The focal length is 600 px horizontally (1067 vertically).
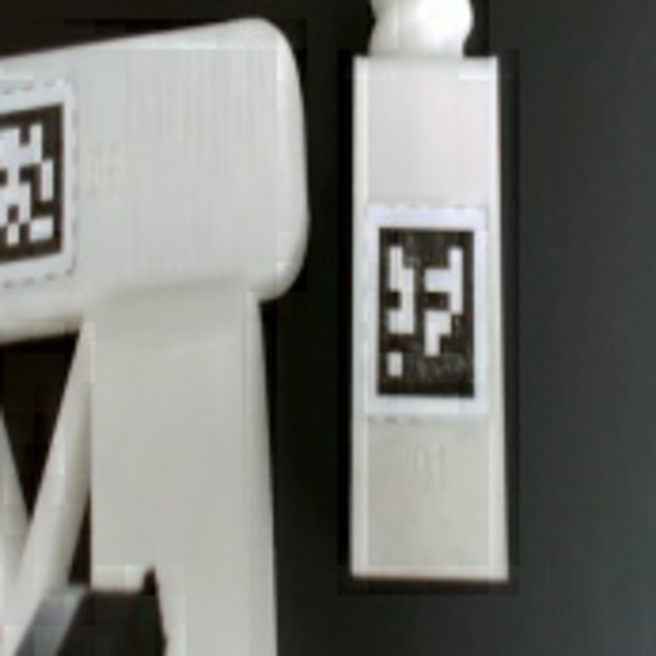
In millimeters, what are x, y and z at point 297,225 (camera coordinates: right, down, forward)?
(-7, -13, 139)

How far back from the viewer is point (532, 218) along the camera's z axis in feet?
0.50

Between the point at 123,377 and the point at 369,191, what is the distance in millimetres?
55

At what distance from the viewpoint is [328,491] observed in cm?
15.1

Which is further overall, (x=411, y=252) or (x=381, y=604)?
(x=381, y=604)

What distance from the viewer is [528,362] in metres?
0.15

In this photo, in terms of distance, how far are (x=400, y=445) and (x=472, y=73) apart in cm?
4.8

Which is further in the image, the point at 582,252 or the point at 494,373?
the point at 582,252

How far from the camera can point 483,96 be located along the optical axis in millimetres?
127

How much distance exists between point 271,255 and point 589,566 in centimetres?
8.8

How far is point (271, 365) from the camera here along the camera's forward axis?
0.16 m

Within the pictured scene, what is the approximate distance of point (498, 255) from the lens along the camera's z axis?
0.12 m

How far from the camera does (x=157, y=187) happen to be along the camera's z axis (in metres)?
0.14

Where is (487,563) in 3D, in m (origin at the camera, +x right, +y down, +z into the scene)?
(0.032, 0.026, 0.117)

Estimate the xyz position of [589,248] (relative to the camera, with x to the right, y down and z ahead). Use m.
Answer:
(0.068, -0.012, 0.152)

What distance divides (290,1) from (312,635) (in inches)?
3.72

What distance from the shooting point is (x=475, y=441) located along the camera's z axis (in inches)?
4.72

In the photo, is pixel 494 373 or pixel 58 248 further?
pixel 58 248

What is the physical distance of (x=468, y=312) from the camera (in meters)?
0.12

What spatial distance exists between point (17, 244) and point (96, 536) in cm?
4.6
